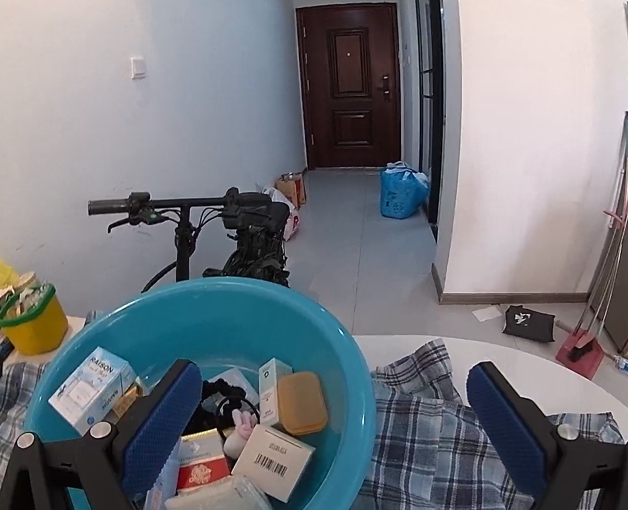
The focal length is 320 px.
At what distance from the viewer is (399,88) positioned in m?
3.326

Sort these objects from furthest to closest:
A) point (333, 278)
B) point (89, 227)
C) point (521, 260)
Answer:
point (333, 278) → point (521, 260) → point (89, 227)

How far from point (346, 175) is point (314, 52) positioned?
5.321 ft

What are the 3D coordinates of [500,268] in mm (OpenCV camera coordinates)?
(940, 60, 1407)

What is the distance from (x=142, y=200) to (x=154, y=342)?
42.0 centimetres

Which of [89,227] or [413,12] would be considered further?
[413,12]

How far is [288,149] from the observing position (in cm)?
319.2

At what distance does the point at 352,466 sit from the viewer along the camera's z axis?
6.55 inches

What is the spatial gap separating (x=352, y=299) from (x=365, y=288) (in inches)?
4.69

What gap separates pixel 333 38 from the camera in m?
3.147

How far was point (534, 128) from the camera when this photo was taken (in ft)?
3.396

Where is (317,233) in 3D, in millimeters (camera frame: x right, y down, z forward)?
(27, -166, 2410)

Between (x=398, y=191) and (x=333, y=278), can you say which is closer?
(x=333, y=278)

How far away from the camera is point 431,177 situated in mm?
2293

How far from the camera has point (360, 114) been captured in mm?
3600

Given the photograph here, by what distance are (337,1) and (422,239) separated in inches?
120.40

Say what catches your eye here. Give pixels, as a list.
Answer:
- white walls (50, 82)

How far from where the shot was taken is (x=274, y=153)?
9.079 feet
